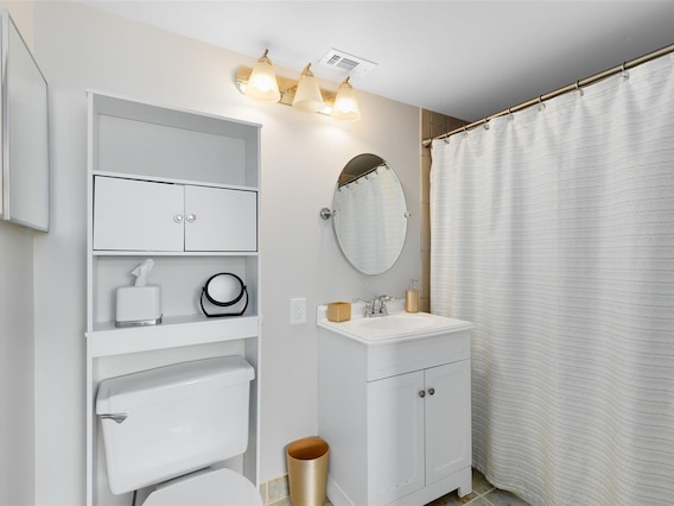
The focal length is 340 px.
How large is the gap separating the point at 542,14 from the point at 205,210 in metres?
1.58

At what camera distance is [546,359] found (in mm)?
1529

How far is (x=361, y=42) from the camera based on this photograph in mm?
1533

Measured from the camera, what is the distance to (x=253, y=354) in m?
1.53

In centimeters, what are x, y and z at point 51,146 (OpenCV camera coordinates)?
(-108, -40, 133)

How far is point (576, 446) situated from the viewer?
1.40 meters

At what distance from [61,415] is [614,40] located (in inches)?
110

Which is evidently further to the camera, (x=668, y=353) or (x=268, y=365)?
(x=268, y=365)

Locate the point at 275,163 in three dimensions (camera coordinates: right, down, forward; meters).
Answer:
(-0.31, -0.45, 1.71)

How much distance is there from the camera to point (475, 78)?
1.83 m

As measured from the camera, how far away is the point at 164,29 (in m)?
1.50

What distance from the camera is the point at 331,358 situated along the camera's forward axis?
1683 millimetres

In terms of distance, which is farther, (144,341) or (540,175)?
(540,175)

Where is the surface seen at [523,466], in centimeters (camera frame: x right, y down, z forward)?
(93, 105, 162)

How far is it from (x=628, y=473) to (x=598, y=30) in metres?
1.80

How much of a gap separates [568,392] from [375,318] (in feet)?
3.12

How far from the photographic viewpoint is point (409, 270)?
2.15m

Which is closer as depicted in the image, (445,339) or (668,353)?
(668,353)

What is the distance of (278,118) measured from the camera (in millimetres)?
1724

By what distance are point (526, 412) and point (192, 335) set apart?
1.60 meters

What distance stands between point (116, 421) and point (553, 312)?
1.81 m
